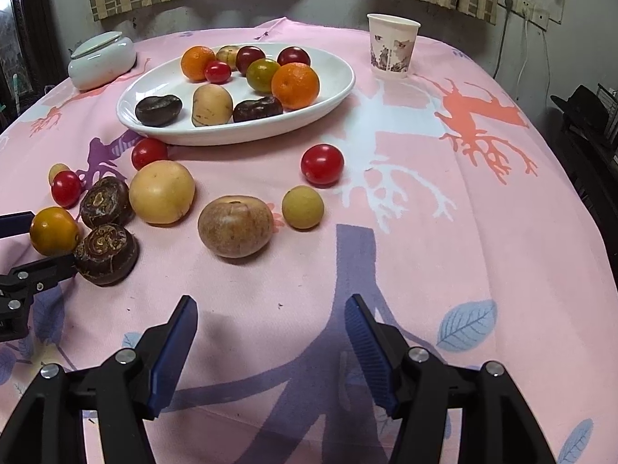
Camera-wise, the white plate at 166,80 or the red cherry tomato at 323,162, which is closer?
red cherry tomato
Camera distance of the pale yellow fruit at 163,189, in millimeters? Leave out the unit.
165
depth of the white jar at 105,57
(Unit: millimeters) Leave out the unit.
355
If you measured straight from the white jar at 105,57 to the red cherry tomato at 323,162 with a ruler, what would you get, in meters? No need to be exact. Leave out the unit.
0.45
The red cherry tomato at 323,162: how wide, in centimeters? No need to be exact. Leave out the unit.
3
